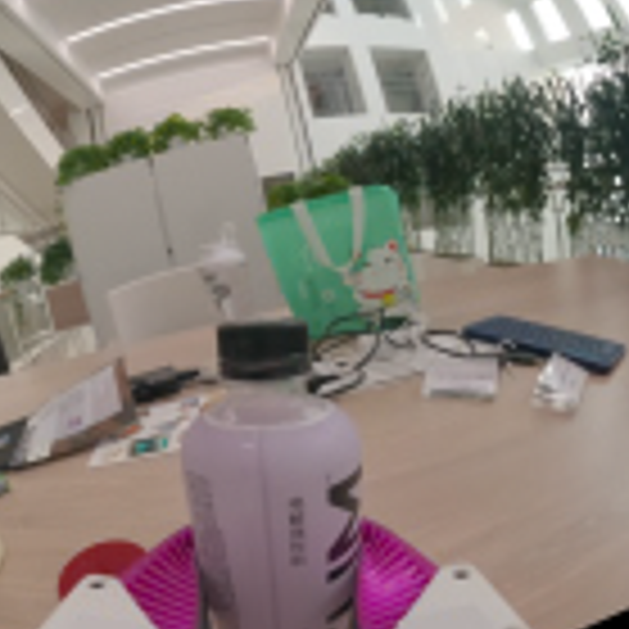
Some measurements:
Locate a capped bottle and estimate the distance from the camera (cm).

(264, 518), 8.6 cm

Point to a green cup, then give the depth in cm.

not in view

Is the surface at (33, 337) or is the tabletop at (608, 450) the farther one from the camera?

the surface at (33, 337)

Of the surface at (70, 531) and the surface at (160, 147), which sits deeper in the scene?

the surface at (160, 147)

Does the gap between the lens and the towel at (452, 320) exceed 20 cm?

not in frame

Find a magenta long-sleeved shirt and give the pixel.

not found

